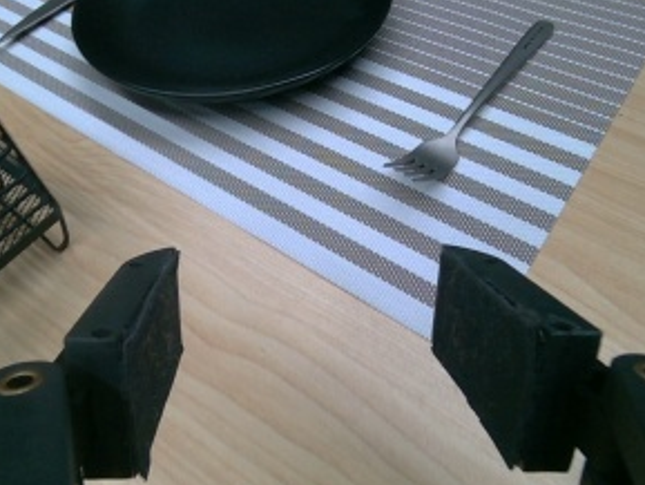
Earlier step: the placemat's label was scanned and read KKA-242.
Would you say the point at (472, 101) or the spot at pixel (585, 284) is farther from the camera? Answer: the point at (472, 101)
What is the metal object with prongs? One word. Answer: Fork
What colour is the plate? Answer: The plate is black.
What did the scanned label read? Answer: KKA-242
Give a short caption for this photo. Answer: A robot gripper faces a dark plate and a fork on a striped placemat.
